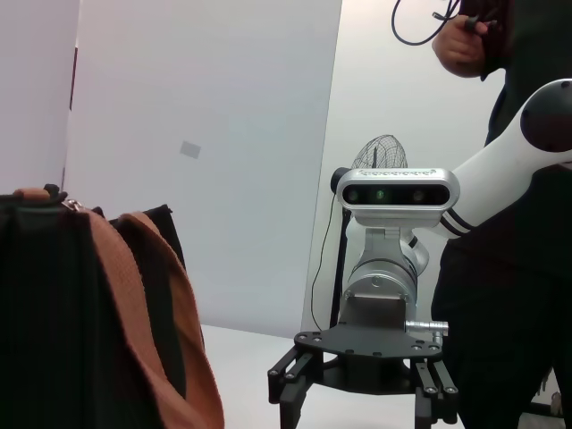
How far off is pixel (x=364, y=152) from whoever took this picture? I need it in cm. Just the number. 256.2
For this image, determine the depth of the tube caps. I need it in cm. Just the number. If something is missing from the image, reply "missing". missing
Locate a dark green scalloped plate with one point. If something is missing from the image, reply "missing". missing
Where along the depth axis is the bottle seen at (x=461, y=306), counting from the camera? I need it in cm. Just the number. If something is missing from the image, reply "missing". missing
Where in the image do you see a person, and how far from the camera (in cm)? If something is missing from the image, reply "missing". (x=509, y=269), 88.1 cm
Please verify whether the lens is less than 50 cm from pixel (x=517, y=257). no
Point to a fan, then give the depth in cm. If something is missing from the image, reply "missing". (x=380, y=152), 255.4 cm
